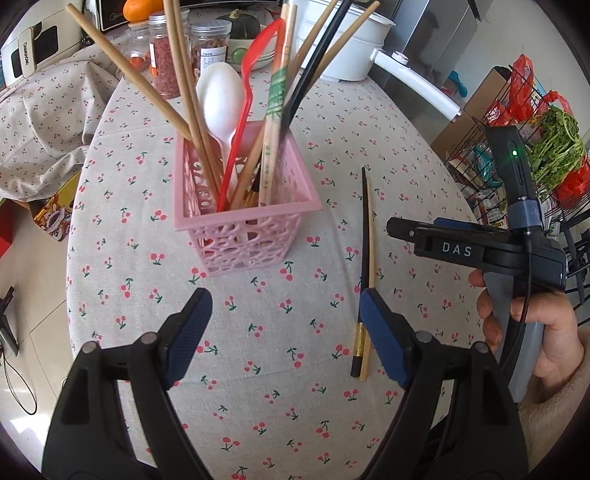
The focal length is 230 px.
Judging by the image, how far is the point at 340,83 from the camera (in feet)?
1.306

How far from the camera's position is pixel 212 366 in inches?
6.02

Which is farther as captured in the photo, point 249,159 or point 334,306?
point 334,306

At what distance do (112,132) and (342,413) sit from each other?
0.431 metres

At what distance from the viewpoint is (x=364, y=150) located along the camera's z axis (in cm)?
30.7

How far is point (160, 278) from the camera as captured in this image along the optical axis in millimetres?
176

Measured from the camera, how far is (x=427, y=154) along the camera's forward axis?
0.350m

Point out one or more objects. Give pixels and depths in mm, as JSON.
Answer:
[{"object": "white spoon", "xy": [221, 99], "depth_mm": 116}, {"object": "red utensil", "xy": [247, 92], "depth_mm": 110}, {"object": "wooden chopstick", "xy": [371, 258], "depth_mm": 222}, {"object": "black chopstick", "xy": [364, 236], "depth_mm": 235}, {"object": "pink perforated basket", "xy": [243, 221], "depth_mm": 108}]

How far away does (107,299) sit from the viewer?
0.154 m

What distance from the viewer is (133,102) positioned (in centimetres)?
26.3

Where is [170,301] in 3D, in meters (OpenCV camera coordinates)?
(-0.097, 0.059, 0.170)

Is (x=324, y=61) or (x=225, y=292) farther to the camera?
(x=225, y=292)

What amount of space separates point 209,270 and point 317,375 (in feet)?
0.420

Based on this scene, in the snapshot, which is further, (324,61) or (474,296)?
(474,296)

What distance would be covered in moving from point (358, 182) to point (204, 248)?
0.212m

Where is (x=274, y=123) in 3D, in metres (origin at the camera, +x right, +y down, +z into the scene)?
(-0.006, -0.065, 0.126)

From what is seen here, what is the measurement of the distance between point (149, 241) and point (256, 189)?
0.117 meters

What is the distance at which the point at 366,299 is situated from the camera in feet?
0.340
